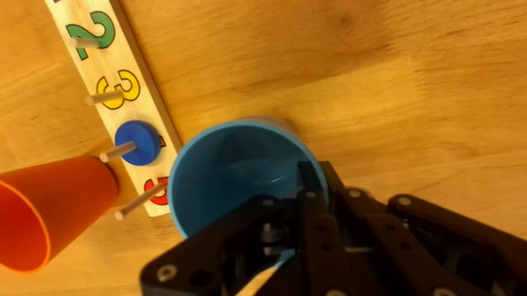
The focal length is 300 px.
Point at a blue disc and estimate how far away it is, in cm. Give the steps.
Location: (145, 143)
Endpoints: (128, 121), (150, 163)
Span in pixels = √((150 - 128)² + (163 - 121)²) = 47 px
Physical span ≈ 3.7 cm
Depth = focal length × physical span / span in pixels = 300 × 3.7 / 47 = 23.6 cm
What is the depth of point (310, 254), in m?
0.08
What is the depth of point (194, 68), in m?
0.23
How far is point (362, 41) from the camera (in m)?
0.20
